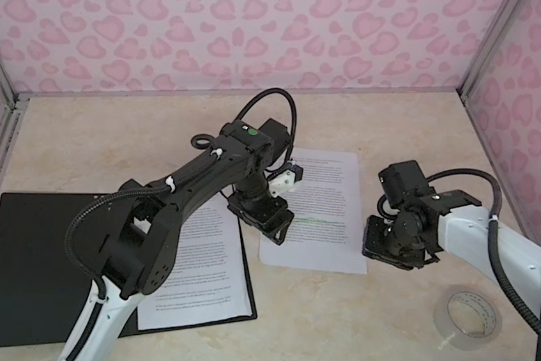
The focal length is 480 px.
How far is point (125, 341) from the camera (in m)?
0.845
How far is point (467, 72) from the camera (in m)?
1.223
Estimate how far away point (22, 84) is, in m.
1.237
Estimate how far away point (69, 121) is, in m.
1.185
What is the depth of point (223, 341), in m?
0.846
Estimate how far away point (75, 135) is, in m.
1.156
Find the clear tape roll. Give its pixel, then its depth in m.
(457, 324), 0.822 m
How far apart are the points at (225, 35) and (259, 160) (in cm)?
48.3
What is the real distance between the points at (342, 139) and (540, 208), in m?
0.435
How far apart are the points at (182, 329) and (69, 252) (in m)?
0.396
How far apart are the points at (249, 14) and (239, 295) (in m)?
0.607
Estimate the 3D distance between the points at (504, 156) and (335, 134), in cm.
40.4
